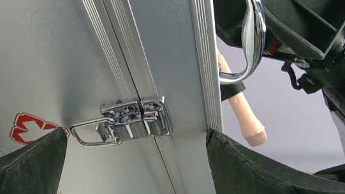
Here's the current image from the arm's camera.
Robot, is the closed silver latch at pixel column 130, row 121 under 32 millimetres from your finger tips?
Yep.
